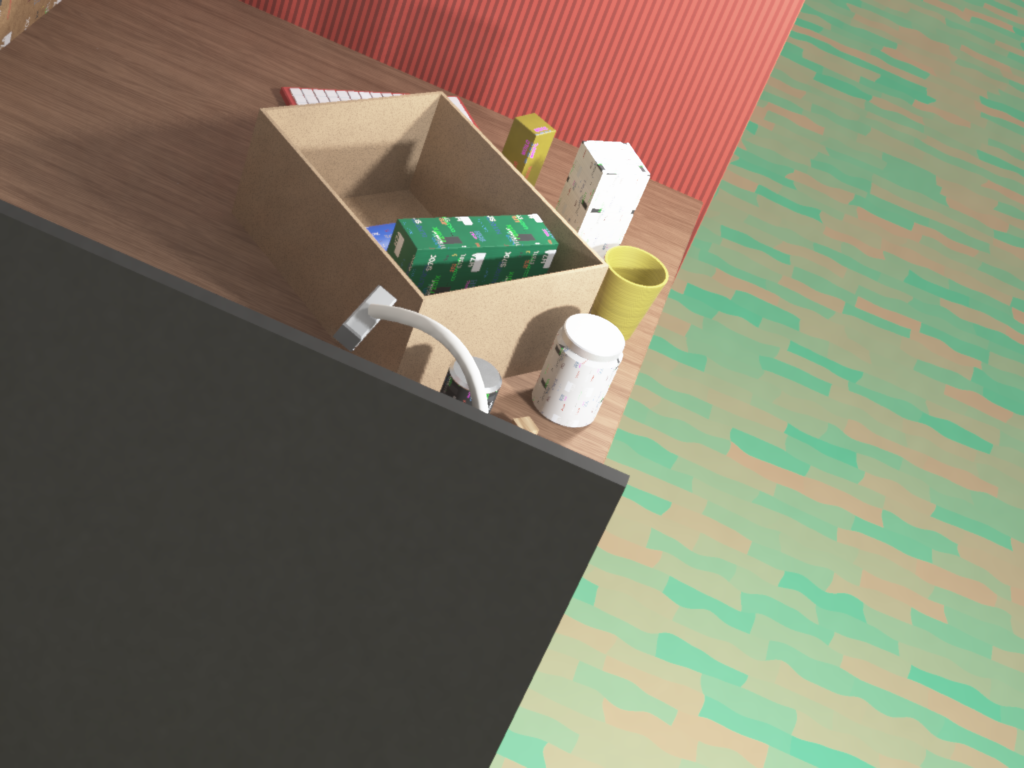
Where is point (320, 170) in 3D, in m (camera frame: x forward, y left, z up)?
(2.536, 0.265, 0.295)

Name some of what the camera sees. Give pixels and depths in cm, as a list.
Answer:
- jar [578, 370]: 230.7 cm

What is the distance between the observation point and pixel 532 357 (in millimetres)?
2413

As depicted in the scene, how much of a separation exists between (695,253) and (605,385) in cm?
179.6

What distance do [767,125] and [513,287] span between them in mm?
2532

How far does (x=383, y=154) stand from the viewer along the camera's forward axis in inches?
101.95

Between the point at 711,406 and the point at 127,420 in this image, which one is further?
the point at 711,406

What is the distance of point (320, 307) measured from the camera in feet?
7.76

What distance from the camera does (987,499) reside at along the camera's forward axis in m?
3.72

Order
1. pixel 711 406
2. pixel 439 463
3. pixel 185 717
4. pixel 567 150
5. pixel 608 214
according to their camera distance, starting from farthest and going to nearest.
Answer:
pixel 711 406
pixel 567 150
pixel 608 214
pixel 185 717
pixel 439 463

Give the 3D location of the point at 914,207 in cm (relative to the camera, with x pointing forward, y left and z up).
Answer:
(458.1, -100.4, 44.0)

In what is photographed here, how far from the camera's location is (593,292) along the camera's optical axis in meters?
2.39

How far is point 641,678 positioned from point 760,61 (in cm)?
101.5

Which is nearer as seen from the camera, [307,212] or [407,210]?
[307,212]

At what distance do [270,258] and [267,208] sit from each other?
0.219 ft

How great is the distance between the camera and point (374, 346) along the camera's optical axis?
2286mm

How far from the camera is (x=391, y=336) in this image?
2253mm

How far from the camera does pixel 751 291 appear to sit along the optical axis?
13.250ft
